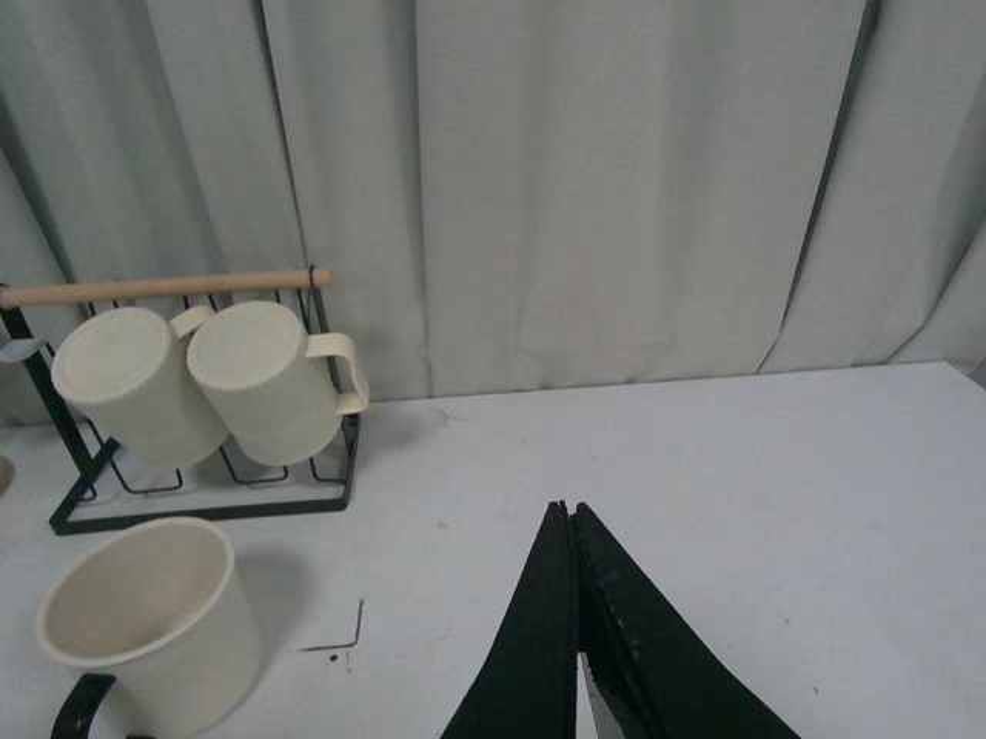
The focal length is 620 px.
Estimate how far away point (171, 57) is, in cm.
39.3
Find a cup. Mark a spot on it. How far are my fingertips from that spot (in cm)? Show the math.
Where the fingertips would meet: pixel (541, 514), depth ≈ 10.0 cm
Cup: pixel (147, 618), depth ≈ 37.2 cm
Forward = object depth − fingertip depth = 37.2 − 10.0 = 27.2 cm
Right of the fingertips ≈ -22.0 cm
Down from the fingertips ≈ 12.5 cm
Straight-line distance = √(forward² + right² + down²) = √(27.2² + (-22.0)² + 12.5²) = 37.1 cm
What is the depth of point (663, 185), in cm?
48.8
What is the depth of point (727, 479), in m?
0.507
